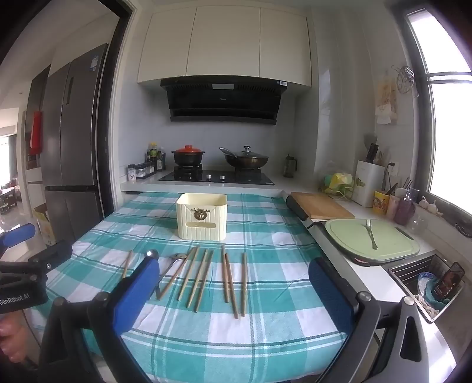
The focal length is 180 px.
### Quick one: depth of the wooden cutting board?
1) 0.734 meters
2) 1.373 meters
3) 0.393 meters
1

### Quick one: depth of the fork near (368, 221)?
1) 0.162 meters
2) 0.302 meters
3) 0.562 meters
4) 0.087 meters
3

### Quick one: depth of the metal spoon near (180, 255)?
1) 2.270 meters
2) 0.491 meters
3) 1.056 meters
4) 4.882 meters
2

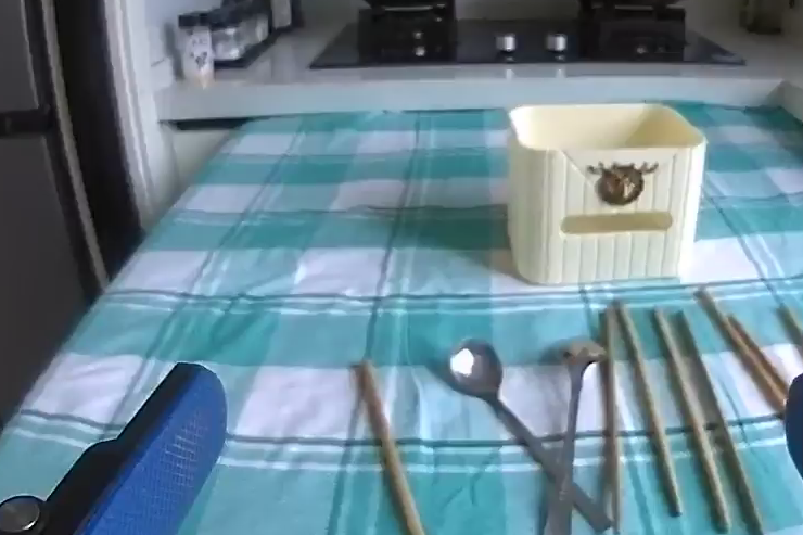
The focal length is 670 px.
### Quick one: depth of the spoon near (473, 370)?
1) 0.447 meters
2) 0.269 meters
1

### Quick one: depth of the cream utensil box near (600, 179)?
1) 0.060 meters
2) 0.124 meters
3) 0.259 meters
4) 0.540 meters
4

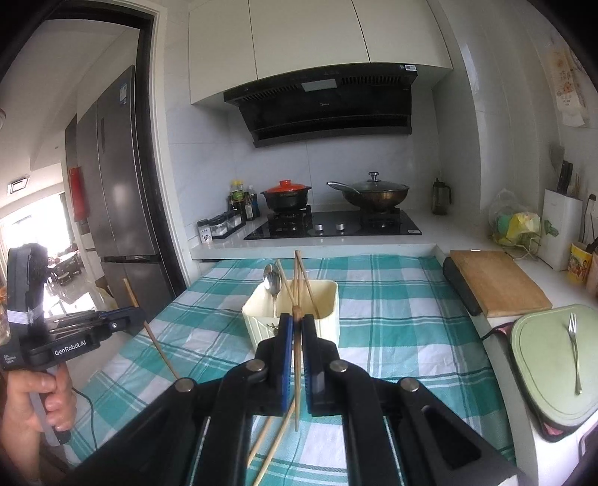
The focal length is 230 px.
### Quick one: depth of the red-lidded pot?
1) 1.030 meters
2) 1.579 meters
1

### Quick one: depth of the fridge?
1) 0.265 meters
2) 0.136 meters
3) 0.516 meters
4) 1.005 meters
4

